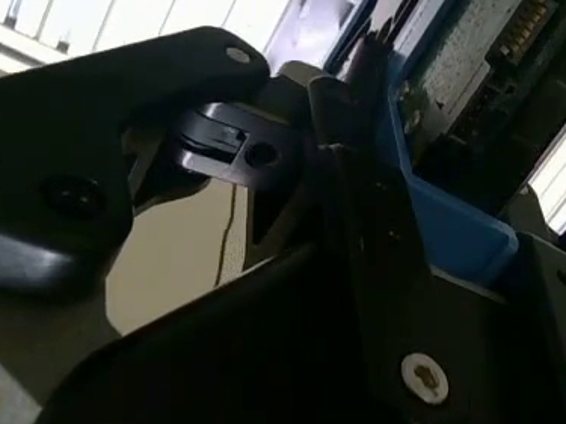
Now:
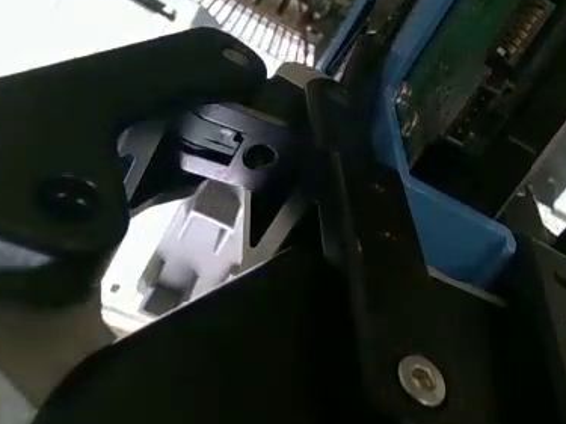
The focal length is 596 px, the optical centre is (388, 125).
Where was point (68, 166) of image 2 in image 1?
on the gripper
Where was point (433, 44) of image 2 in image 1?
moved
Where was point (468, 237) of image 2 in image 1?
moved
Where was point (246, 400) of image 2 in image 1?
on the gripper
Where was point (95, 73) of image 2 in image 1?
on the gripper
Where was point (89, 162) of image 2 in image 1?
on the gripper
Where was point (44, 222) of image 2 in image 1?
on the gripper
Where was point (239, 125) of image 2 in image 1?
moved
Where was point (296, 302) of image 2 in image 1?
on the gripper
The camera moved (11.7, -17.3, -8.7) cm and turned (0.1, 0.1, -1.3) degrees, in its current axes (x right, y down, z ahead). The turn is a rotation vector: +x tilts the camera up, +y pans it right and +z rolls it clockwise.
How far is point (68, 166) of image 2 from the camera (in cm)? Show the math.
In image 1: it moves with the camera, so can't triangulate
Depth ≈ 6.9 cm
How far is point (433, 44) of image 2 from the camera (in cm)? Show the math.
In image 1: it moved, so can't triangulate
Depth ≈ 12.9 cm
